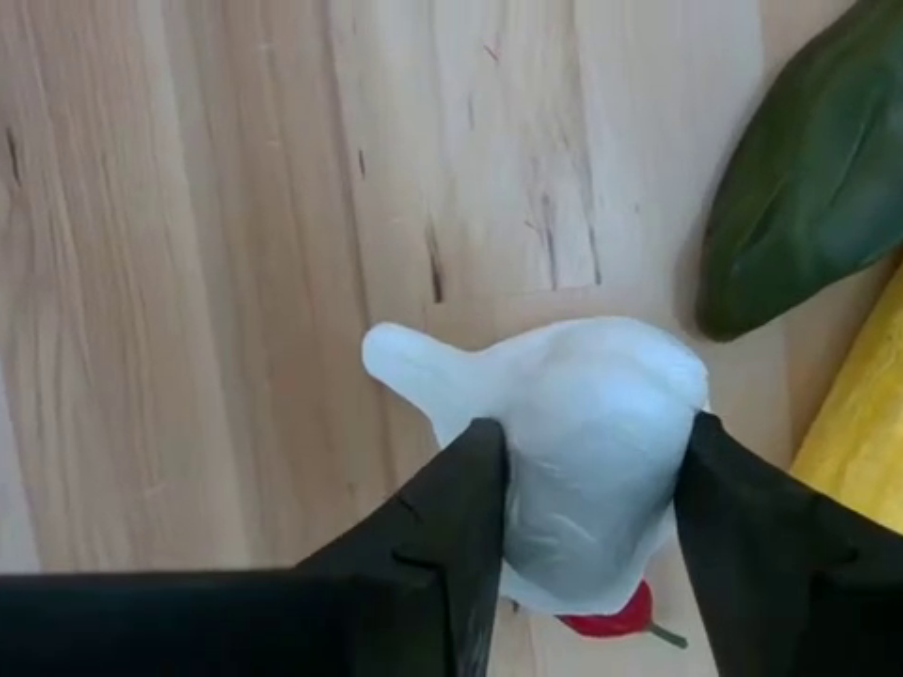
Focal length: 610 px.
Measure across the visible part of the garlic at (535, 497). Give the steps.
Actual span ≈ 5.0 cm
Edges: (535, 330), (535, 610)
Span in the image = 610 − 330 = 280 px
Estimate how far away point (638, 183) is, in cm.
14.2
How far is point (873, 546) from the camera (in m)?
0.06
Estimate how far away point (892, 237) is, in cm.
12.3
